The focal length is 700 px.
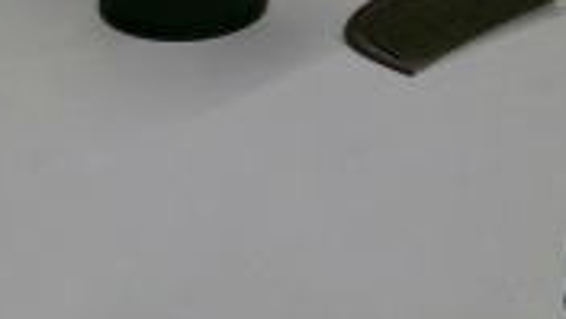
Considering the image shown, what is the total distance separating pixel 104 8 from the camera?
33.3 cm

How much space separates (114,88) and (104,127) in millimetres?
29

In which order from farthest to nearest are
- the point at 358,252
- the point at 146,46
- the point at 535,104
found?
the point at 146,46 > the point at 535,104 > the point at 358,252

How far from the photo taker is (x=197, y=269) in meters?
0.204

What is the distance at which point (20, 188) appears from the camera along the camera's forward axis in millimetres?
228

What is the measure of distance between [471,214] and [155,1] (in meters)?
0.167

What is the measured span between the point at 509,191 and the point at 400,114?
54 mm

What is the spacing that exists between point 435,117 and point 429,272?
85mm

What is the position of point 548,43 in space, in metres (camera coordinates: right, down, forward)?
(0.117, -0.052, 0.334)

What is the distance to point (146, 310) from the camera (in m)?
0.190

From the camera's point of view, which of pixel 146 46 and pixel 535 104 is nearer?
pixel 535 104

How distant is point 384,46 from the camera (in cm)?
31.5

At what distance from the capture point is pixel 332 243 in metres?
0.218

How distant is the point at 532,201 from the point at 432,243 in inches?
1.69

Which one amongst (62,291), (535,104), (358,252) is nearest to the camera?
(62,291)

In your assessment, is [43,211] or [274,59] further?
[274,59]

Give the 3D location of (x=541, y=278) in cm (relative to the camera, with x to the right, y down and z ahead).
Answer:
(7.3, 3.4, 21.2)

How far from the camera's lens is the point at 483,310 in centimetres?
20.0

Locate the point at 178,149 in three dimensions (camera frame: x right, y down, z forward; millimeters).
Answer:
(-39, -3, 252)

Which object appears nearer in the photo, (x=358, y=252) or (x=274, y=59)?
(x=358, y=252)

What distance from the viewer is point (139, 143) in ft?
0.831

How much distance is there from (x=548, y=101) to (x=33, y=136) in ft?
0.659

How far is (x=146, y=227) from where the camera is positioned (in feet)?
0.712
